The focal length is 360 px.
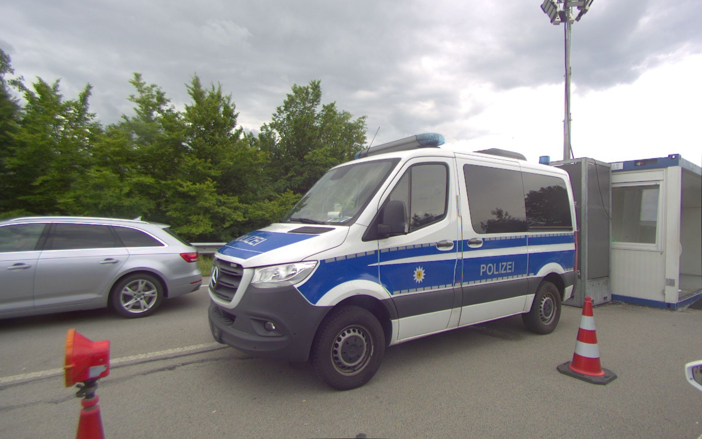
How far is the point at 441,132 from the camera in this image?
13.3 feet

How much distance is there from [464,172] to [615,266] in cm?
547

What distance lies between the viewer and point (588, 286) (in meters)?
6.83

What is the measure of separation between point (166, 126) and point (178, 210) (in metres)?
3.39

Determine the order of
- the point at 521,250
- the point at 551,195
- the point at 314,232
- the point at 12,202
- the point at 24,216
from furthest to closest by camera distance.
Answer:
the point at 12,202
the point at 24,216
the point at 551,195
the point at 521,250
the point at 314,232

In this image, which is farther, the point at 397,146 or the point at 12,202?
the point at 12,202

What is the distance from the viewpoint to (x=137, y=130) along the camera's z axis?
14348 millimetres

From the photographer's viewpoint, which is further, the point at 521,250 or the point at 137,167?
the point at 137,167

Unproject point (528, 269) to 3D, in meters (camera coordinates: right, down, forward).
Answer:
(2.22, 0.57, 4.57)

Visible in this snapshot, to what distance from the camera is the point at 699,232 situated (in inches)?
425

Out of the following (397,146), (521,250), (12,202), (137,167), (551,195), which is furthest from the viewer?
(137,167)

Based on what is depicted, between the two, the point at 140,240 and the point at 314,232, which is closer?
the point at 314,232

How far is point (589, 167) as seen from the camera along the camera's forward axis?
6.99 metres

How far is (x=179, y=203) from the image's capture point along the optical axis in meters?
14.3

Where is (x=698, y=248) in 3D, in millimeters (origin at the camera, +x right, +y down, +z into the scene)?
(10327, 746, 10780)

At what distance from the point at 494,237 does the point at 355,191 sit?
2096 millimetres

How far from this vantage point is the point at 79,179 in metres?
13.1

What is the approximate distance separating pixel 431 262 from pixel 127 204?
40.8 ft

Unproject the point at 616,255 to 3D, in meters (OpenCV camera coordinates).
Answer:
(5.40, 0.65, 7.40)

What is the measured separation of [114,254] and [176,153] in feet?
38.8

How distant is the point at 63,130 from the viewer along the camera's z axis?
483 inches

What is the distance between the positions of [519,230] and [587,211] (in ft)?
10.7

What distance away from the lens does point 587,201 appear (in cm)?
689
